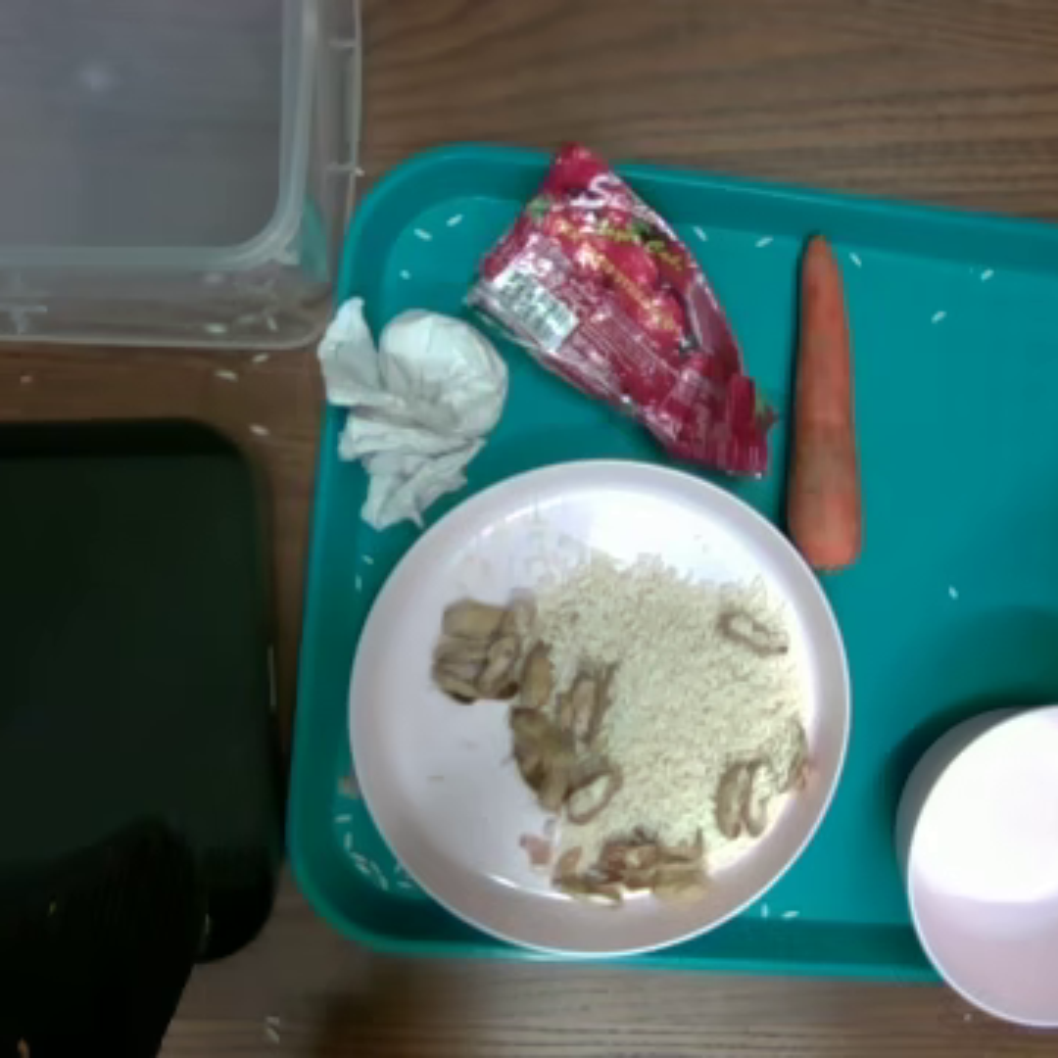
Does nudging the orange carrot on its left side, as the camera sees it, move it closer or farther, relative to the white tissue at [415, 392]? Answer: farther
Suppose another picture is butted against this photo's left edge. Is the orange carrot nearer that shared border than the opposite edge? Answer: no
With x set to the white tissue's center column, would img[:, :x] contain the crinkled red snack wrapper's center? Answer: no
